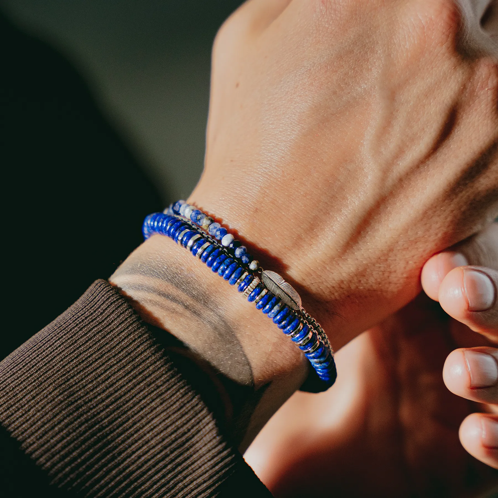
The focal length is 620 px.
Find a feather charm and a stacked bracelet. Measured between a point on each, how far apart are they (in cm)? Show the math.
Feather charm: at (281, 288), depth ≈ 17.7 cm
Stacked bracelet: at (246, 280), depth ≈ 17.7 cm
Difference in the image plane ≈ 1.0 cm
Depth difference = 17.7 - 17.7 = 0.0 cm
Straight-line distance = sqrt(difference in the image plane^2 + depth difference^2) = sqrt(1.0^2 + 0.0^2) = 1.0 cm
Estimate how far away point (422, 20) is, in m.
0.185
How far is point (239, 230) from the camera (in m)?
0.187
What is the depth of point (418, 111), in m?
0.187
